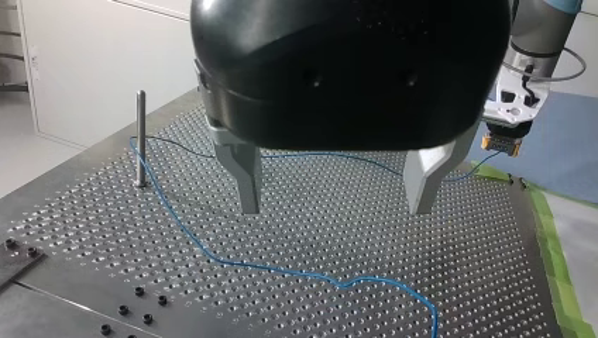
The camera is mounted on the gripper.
The surface at [574, 41] and the surface at [202, 179]: which is further from the camera?
the surface at [574, 41]
Tell me by how much the surface at [467, 204] is farther from the camera than the surface at [310, 285]. (Unit: inches)
about 10.9 inches
Please verify whether the lens is less than 40 inches from the surface at [61, 95]. Reply YES or NO.
NO
distance the surface at [61, 95] and the surface at [381, 226]
(Unit: inches)
about 64.6 inches
What's the depth to the surface at [381, 226] in inches?
about 28.4 inches
